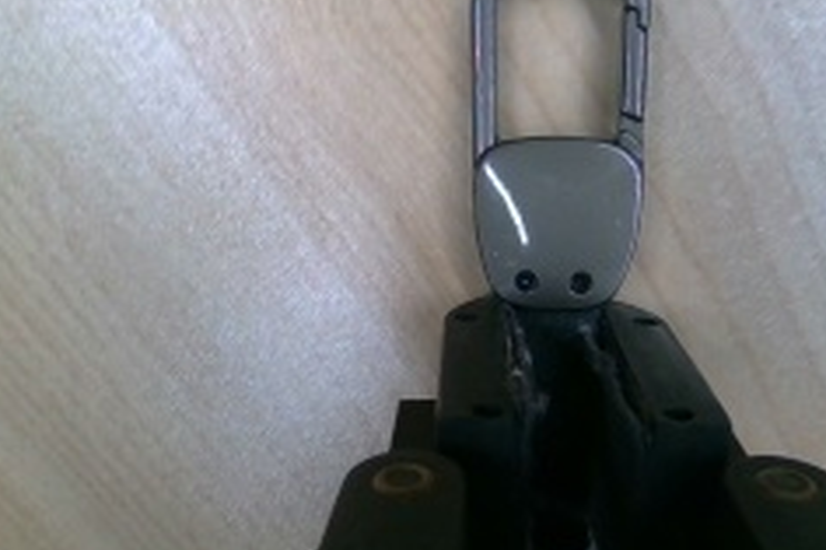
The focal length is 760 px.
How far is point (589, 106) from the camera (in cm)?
9.9
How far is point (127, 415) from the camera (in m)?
0.111
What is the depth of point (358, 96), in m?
0.100
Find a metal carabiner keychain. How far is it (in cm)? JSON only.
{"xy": [554, 183], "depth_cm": 8.3}
